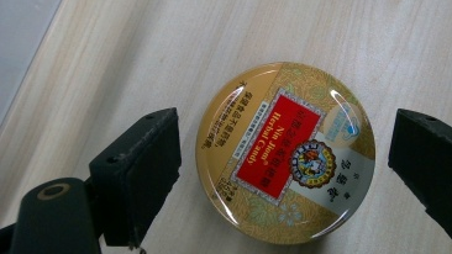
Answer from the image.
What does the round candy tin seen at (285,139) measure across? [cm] 6.9 cm
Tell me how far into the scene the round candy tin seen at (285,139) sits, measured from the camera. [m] 0.104 m
